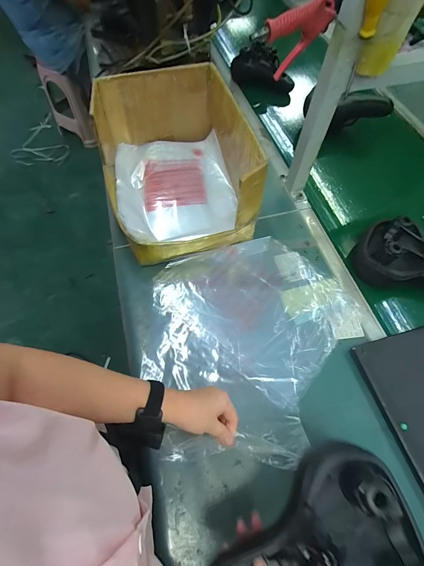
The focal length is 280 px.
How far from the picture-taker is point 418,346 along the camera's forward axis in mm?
553

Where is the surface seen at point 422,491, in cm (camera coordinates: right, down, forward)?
(34.5, 34.2, 45.3)

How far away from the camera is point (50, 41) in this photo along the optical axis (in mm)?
1281

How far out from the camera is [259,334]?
59.1 centimetres

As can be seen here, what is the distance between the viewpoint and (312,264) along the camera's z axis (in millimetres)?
672

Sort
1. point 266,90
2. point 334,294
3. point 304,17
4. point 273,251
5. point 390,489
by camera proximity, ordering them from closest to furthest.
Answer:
point 390,489, point 304,17, point 334,294, point 273,251, point 266,90

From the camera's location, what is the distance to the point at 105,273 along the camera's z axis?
4.763 ft

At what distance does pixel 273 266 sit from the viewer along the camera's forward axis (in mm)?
674

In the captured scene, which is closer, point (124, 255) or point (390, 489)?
point (390, 489)

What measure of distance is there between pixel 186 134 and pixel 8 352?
2.493ft

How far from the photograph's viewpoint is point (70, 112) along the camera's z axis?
5.357 feet

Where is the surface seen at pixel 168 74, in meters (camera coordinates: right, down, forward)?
(-0.109, -0.520, 0.690)

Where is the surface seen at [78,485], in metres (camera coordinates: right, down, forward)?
(-0.105, 0.159, 0.217)

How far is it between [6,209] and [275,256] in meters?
1.689

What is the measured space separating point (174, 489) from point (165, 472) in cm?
2.9

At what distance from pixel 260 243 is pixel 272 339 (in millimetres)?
248

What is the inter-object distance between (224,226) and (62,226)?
49.96 inches

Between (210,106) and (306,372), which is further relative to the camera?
(210,106)

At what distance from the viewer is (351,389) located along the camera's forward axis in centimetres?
54.0

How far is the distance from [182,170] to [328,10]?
0.456 meters

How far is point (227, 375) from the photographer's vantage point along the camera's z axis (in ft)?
1.813

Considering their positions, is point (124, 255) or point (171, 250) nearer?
point (171, 250)

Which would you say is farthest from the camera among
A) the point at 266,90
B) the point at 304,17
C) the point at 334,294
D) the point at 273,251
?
the point at 266,90
